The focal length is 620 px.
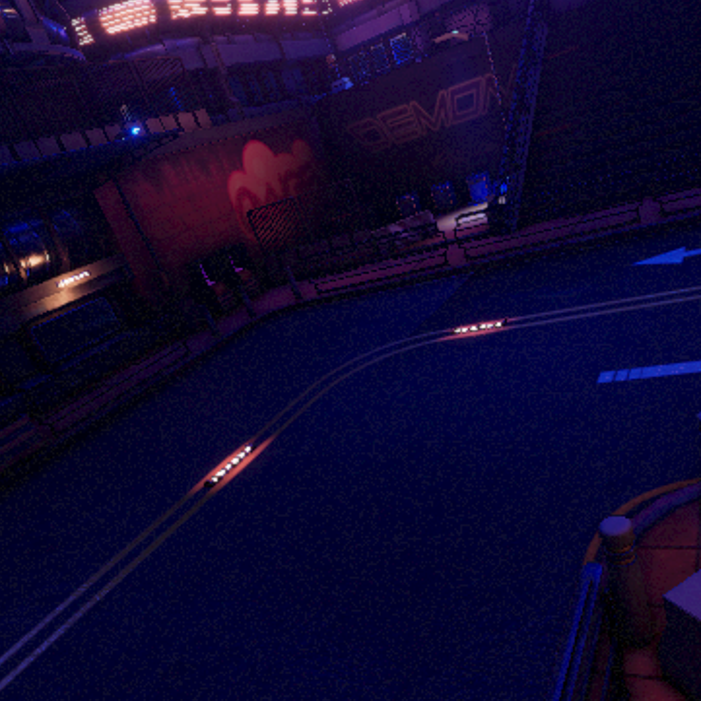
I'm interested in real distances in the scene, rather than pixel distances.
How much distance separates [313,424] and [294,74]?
86.4ft

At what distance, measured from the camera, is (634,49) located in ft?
72.8

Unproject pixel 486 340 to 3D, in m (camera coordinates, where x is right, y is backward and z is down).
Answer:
(2.69, -12.04, -0.13)

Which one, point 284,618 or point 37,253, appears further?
point 37,253

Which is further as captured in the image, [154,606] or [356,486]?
[356,486]

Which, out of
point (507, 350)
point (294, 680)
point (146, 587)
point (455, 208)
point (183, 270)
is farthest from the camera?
point (455, 208)

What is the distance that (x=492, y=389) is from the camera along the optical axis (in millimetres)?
9803

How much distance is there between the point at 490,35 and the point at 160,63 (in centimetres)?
1288

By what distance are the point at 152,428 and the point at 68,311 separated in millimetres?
8580

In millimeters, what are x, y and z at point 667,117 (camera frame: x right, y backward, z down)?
(9994, -19774, -7147)

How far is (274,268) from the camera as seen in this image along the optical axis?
26709 mm

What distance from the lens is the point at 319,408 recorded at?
1181 centimetres

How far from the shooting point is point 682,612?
322cm

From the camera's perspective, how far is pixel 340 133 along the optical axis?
32.3 meters

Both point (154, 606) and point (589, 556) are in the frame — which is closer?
point (589, 556)

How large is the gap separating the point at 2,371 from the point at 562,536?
1768cm

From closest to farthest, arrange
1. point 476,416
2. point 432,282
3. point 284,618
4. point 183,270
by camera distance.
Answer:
point 284,618, point 476,416, point 432,282, point 183,270

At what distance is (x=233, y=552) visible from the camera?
7.94 metres

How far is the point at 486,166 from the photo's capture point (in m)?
29.3

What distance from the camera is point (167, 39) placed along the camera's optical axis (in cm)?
2694

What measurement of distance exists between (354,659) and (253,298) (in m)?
20.8

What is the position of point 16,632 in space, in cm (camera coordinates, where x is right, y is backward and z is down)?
(-422, -809, 365)

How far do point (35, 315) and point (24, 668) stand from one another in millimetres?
14211
